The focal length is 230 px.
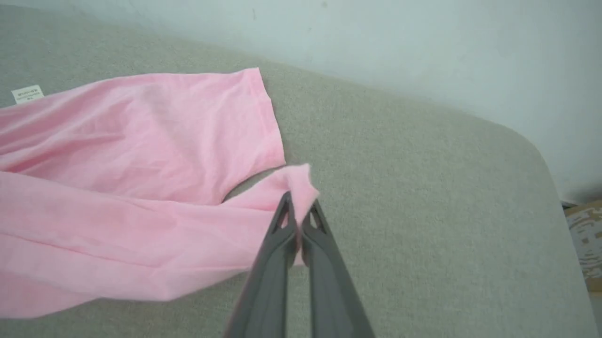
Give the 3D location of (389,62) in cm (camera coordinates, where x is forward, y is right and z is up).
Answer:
(45.5, 17.8, 21.1)

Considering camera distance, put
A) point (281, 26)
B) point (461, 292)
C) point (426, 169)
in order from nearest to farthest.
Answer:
point (461, 292) → point (426, 169) → point (281, 26)

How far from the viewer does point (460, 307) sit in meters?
0.223

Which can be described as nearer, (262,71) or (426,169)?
(426,169)

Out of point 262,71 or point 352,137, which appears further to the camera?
point 262,71

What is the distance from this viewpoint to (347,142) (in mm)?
296

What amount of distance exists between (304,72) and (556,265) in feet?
1.382

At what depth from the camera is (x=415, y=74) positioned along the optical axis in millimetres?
464

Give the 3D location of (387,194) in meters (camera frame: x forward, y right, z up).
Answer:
(0.268, 0.102, -0.030)

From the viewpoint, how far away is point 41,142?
0.220 metres

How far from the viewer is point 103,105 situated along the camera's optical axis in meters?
0.253

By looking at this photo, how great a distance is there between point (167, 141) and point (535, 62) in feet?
1.942

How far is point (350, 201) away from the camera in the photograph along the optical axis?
10.04 inches

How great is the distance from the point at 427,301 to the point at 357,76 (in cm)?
43.1

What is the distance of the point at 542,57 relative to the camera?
1.229ft

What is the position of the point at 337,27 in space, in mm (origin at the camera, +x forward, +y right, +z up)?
(417, 69, 256)

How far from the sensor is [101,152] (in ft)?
0.752

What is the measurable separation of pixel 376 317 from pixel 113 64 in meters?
0.438

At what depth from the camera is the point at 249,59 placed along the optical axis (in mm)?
359

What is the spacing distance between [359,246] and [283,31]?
41.5cm

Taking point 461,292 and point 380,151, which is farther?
point 380,151

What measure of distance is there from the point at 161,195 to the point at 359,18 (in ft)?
1.343

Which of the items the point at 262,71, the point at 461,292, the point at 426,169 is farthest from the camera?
the point at 262,71
